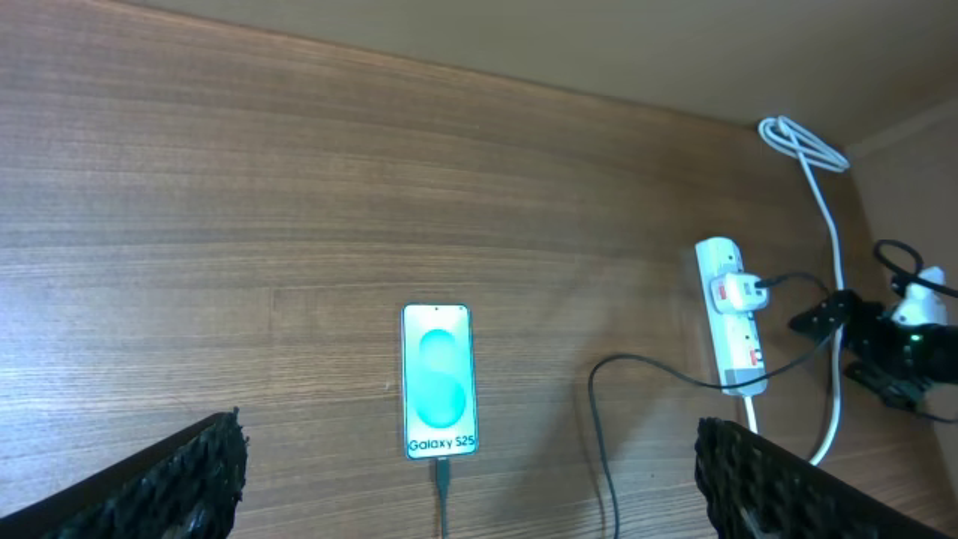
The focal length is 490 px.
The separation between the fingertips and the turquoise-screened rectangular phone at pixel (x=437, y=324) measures 394 mm.
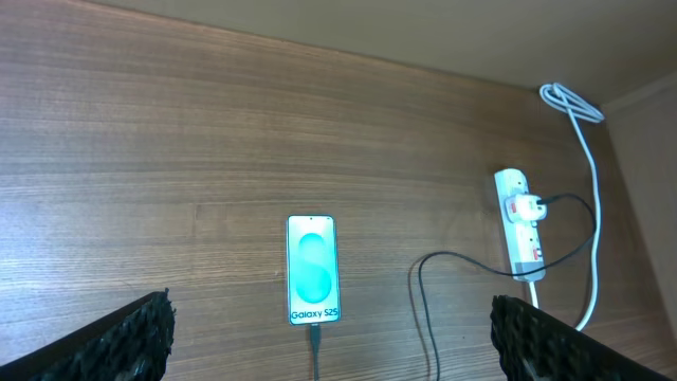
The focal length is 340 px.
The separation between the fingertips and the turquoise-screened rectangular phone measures 384 mm.
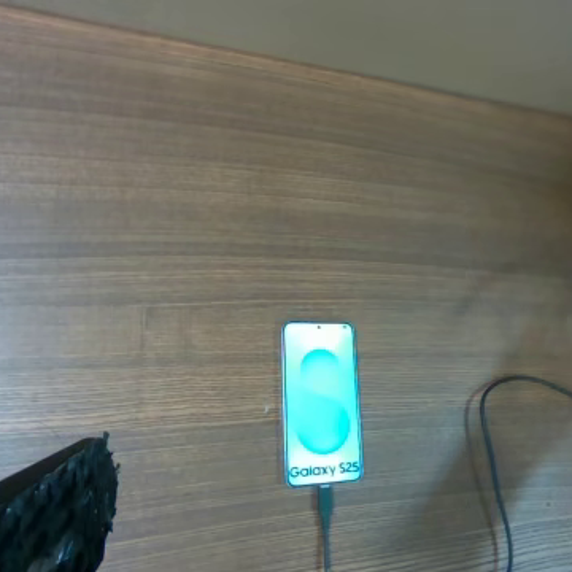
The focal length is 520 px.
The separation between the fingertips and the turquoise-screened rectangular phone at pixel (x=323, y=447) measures 385 mm.
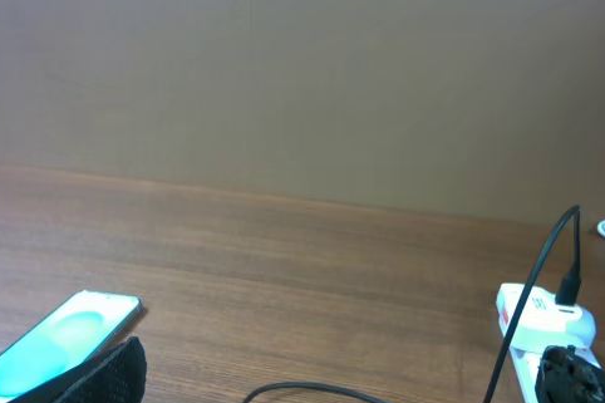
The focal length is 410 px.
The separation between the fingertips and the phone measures 343 mm.
